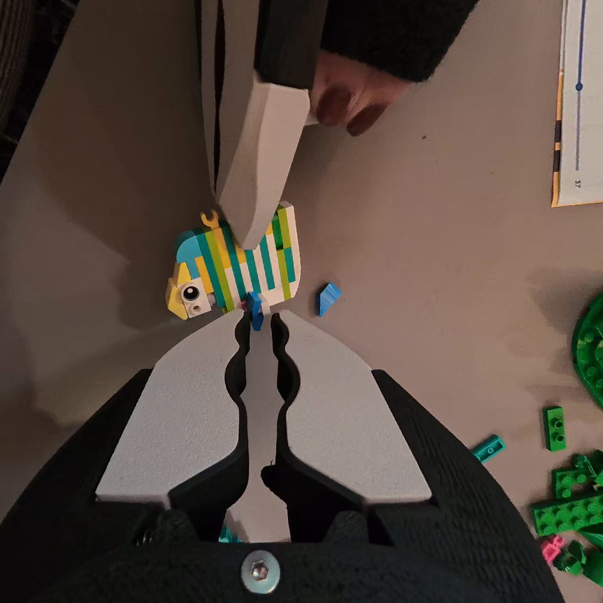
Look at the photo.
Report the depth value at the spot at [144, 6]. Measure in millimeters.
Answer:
150mm.
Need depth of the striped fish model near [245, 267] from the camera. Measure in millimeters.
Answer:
I'd estimate 138mm.
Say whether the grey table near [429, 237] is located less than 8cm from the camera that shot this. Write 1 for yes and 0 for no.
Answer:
0
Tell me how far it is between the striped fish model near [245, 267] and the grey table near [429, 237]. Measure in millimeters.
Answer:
approx 93mm
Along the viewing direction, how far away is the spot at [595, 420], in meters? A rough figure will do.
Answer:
Its depth is about 0.20m.
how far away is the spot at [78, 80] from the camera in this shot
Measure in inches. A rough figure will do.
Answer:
It's about 6in away.
